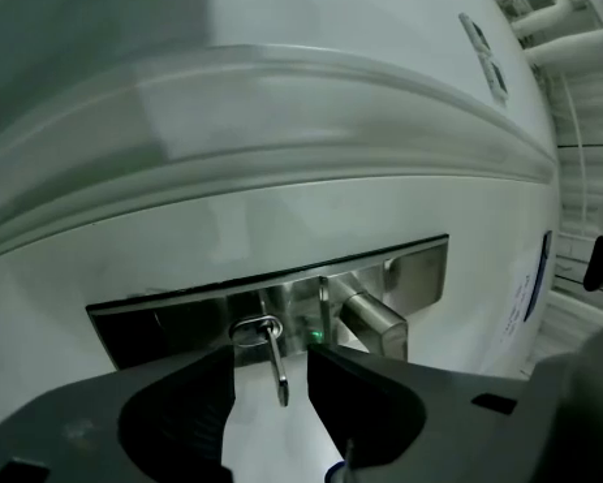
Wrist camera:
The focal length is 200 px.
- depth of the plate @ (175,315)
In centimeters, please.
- ~10.2 centimeters
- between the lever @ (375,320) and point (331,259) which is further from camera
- Point (331,259)
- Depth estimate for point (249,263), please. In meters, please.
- ~0.120 meters
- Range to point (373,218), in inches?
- ~5.9 inches
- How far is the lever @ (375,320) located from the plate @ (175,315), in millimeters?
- ~125 millimeters
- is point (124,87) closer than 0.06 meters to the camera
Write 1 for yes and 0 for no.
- 0
